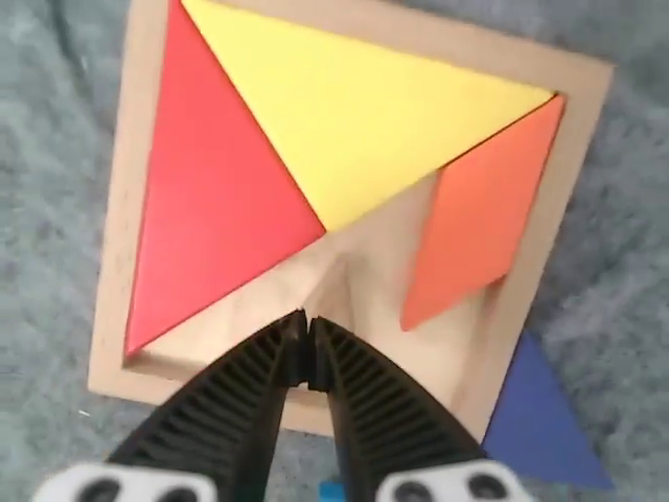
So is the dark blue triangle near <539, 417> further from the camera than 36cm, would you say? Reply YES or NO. NO
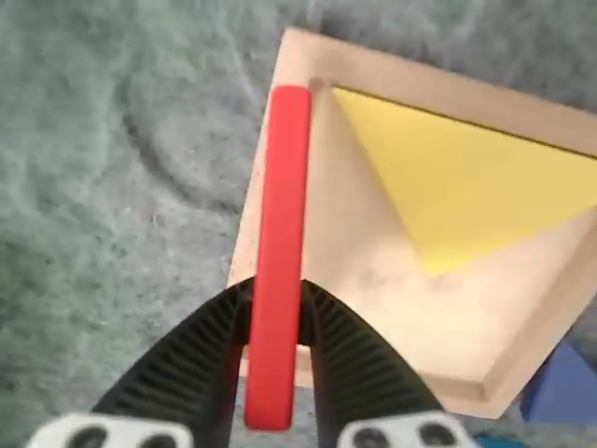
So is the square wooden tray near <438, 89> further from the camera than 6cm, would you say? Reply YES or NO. YES
